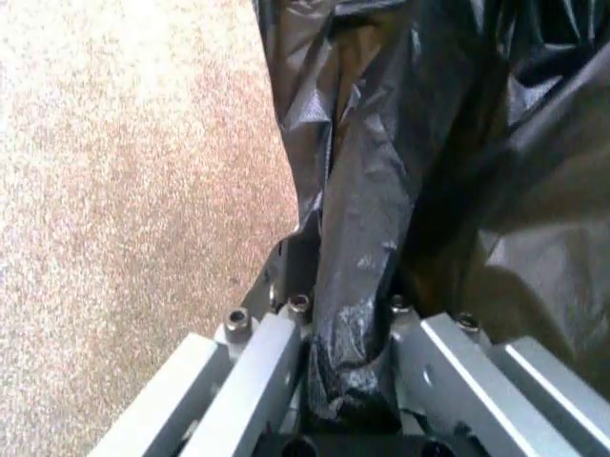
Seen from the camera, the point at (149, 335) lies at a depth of 10.5 inches.
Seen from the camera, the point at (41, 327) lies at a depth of 9.4 inches.
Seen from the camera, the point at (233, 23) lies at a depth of 14.9 inches.
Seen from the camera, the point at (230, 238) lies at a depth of 12.4 inches.
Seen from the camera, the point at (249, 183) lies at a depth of 13.3 inches.
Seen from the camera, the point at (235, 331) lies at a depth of 3.5 inches.
